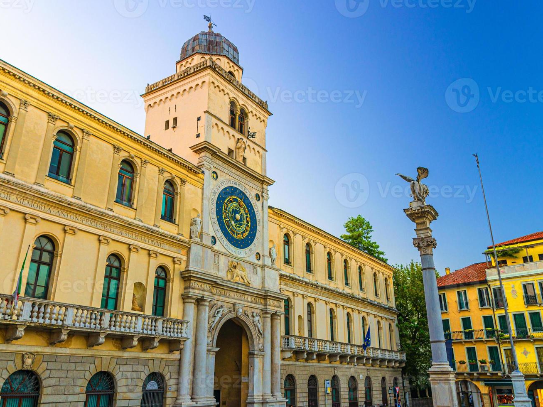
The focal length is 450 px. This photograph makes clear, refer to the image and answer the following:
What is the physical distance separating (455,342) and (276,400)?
2395 centimetres

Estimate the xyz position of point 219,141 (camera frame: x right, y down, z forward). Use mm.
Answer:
(-3310, -3959, 28817)

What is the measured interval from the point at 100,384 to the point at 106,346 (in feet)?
4.97

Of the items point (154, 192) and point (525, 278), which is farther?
point (525, 278)

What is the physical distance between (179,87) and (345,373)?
80.5 ft

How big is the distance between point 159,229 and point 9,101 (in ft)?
28.5

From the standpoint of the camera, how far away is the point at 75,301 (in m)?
18.4

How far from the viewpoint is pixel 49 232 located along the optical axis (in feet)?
59.7

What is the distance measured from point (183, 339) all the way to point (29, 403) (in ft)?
23.8

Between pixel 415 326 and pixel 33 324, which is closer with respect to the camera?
pixel 33 324

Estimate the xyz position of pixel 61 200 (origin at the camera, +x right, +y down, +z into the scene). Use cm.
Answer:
(-866, -13, 1864)

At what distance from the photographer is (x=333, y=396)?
3356 cm

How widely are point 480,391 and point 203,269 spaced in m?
30.6

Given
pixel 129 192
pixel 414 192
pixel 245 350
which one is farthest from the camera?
pixel 245 350

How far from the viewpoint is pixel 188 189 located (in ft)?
83.8

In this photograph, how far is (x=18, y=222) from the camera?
1725 cm

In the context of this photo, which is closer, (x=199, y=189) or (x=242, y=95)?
(x=199, y=189)

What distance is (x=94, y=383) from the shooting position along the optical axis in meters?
18.6

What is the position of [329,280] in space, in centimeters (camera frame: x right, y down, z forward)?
(479, 642, 3749)

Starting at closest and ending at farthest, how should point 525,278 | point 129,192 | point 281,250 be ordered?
point 129,192, point 281,250, point 525,278

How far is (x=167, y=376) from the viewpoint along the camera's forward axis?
21.3m

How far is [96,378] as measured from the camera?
61.3ft

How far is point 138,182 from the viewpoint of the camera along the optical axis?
22.8m
